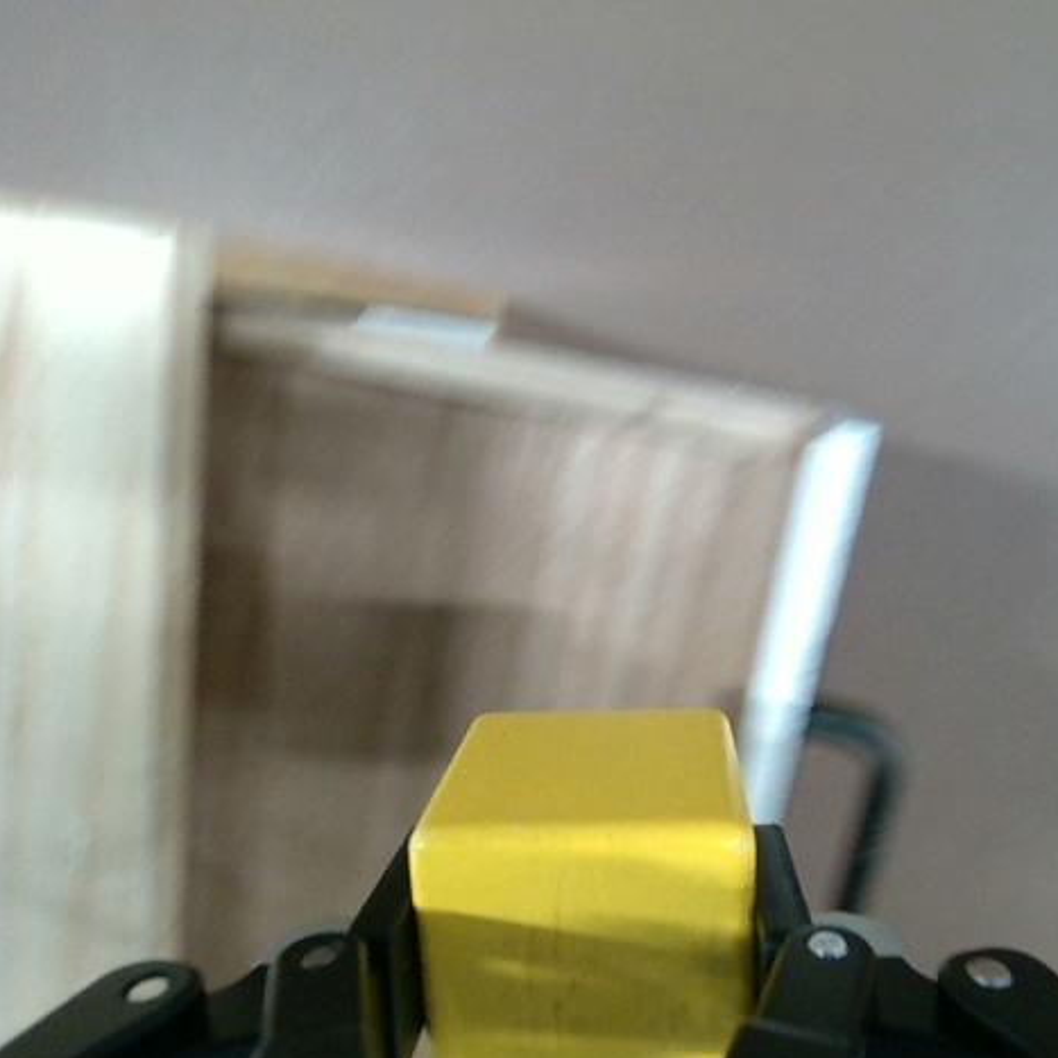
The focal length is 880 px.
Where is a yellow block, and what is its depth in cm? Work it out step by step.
Location: (585, 839)
Edges: (413, 899), (751, 899)
Size in pixels = 751 - 413 = 338 px
True size ≈ 5.0 cm
Depth = focal length * true size / size in pixels = 880 * 5.0 / 338 = 13.0 cm
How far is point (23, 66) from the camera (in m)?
0.405
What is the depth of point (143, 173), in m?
0.403
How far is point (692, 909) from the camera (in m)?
0.127
